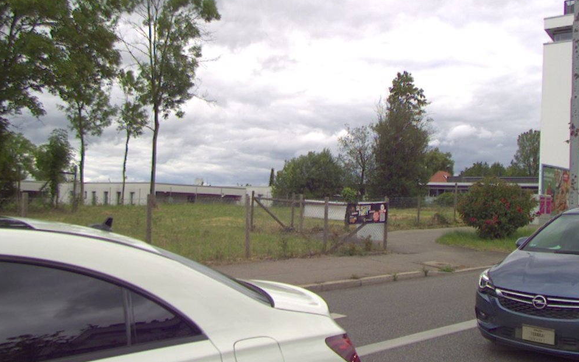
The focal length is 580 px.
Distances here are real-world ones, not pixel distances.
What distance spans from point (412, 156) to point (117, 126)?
102 feet

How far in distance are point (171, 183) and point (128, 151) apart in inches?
800

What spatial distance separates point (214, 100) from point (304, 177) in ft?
72.5

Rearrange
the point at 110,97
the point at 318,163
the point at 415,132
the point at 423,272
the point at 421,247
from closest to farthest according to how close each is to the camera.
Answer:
the point at 423,272 < the point at 421,247 < the point at 110,97 < the point at 318,163 < the point at 415,132

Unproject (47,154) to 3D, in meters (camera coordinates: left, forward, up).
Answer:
(11.25, 26.64, 1.18)

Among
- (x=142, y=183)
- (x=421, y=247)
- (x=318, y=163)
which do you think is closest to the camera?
(x=421, y=247)

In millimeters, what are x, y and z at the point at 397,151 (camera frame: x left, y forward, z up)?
(-10961, 59190, 2868)

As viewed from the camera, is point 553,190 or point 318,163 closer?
point 553,190

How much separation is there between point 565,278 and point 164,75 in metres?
29.8

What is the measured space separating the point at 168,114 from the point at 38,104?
377 inches

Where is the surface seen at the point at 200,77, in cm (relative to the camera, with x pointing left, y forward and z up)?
(535, 3473, 596)

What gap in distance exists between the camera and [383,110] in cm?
6215

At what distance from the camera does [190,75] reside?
32.2m

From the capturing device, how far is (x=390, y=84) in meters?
65.0

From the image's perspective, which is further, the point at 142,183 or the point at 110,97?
the point at 142,183

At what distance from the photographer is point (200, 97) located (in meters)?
34.2

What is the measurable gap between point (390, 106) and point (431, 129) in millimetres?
8153

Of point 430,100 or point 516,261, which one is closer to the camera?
point 516,261

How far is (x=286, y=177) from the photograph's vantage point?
2148 inches

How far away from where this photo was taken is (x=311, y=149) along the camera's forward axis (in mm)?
56653

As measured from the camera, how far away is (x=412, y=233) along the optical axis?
21.4 metres

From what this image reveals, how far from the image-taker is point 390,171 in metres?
59.8

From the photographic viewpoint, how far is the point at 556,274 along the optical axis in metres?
5.37
